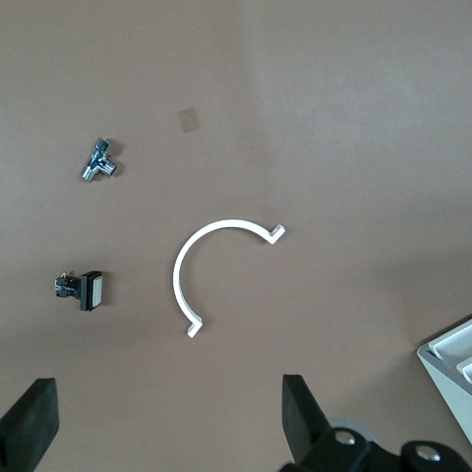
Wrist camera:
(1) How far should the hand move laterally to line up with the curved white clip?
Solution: right 109mm
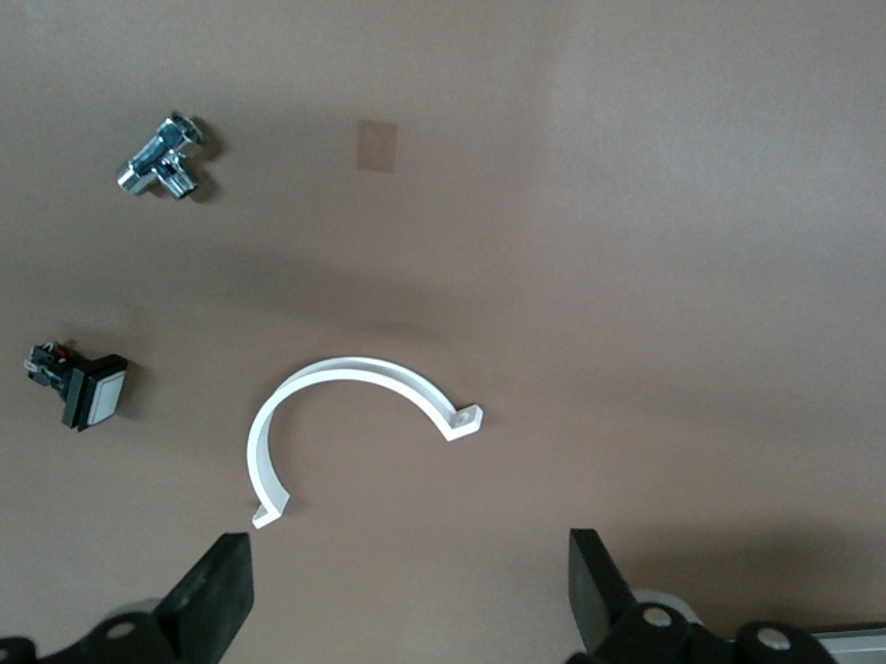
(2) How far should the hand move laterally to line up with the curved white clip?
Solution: right 14mm
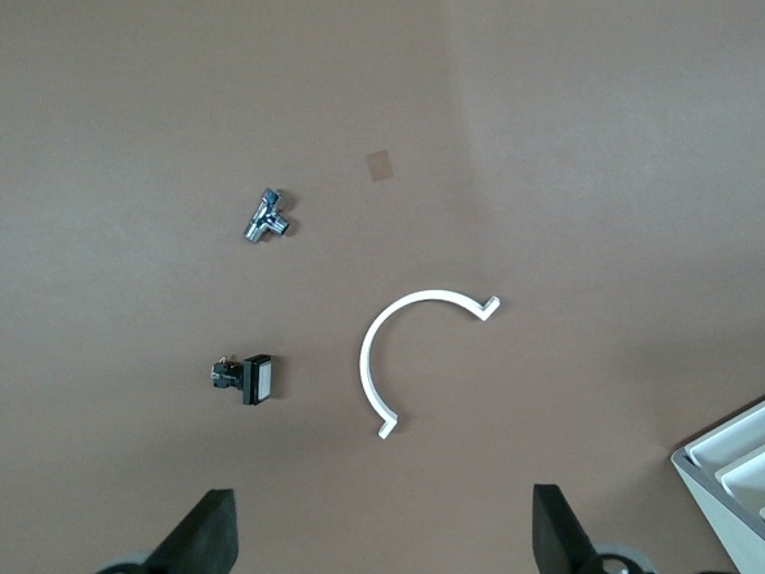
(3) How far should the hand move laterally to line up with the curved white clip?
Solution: right 78mm
